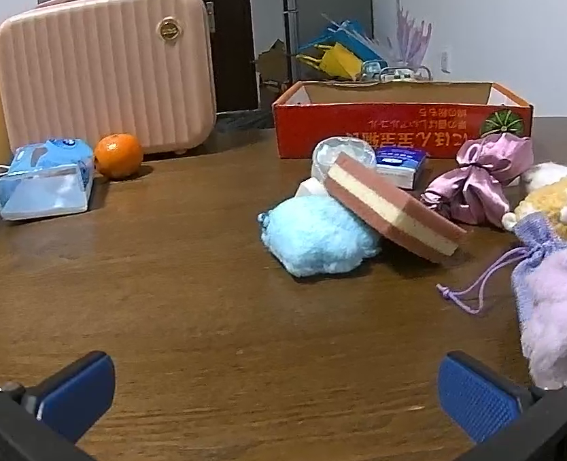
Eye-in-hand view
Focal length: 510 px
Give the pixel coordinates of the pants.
Not in frame.
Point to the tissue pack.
x=47, y=189
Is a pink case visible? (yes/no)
Yes.
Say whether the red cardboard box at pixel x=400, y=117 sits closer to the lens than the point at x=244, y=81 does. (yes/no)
Yes.
